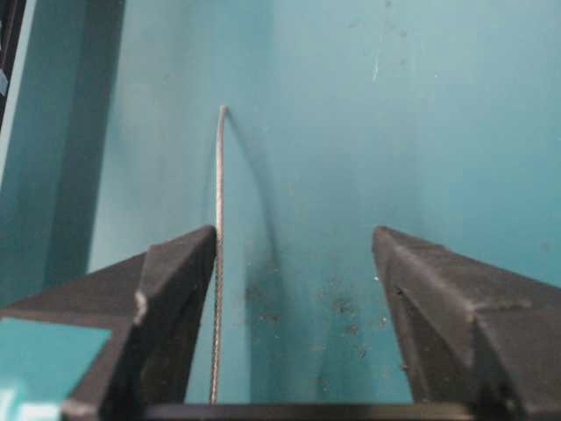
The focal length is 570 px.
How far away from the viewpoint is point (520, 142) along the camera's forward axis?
204 millimetres

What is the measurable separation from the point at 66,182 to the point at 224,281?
0.065m

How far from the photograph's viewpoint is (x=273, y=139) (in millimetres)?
203

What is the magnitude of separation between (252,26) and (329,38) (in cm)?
2.9

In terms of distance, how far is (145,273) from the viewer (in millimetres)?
104

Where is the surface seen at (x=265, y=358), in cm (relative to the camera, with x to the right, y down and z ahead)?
(-0.4, 4.5, 18.3)

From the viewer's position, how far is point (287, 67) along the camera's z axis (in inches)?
8.29

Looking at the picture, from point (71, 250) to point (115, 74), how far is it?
0.218 feet

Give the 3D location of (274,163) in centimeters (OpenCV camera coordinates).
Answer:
(-0.1, -1.9, 20.1)

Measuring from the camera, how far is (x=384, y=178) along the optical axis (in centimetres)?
20.0

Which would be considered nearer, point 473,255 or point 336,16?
point 473,255

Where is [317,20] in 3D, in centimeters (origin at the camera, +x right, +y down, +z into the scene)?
(1.5, -7.5, 21.6)

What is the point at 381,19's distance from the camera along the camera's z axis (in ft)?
0.711

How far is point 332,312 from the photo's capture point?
187 millimetres

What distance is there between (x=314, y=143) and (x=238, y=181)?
30mm

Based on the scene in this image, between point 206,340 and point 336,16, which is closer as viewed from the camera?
point 206,340

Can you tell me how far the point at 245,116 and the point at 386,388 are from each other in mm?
104

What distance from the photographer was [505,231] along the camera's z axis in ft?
0.642

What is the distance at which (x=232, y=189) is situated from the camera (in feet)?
0.649

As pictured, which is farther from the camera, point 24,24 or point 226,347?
point 24,24

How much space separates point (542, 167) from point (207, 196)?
0.390 feet
